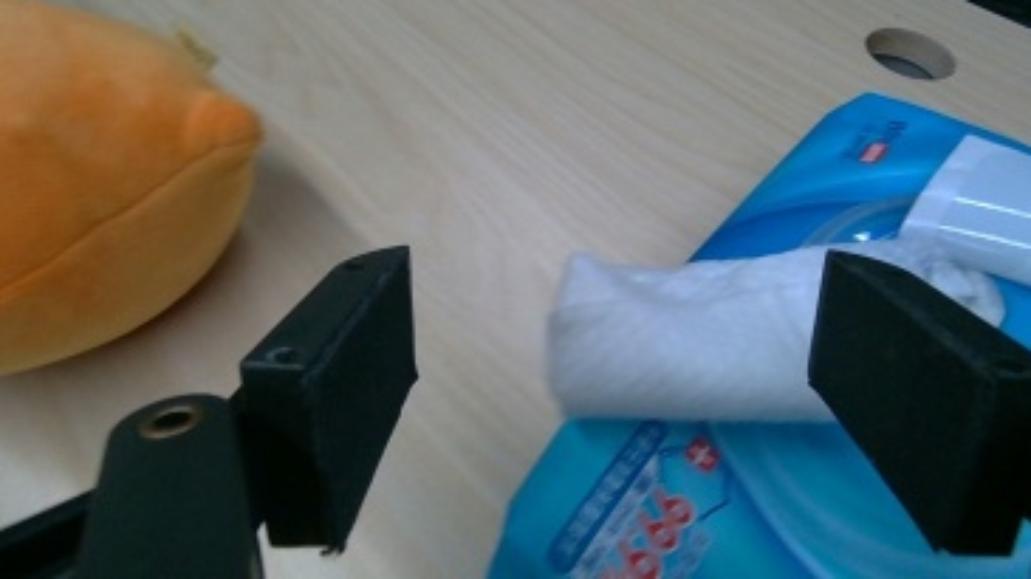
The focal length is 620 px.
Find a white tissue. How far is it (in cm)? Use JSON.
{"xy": [679, 343], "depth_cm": 14.1}
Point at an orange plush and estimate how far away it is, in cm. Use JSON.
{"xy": [105, 148], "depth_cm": 16.0}
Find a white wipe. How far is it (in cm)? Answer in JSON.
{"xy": [1012, 213], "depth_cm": 15.1}
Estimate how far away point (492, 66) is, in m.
0.315
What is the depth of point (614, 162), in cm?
27.5
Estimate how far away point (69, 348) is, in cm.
17.8
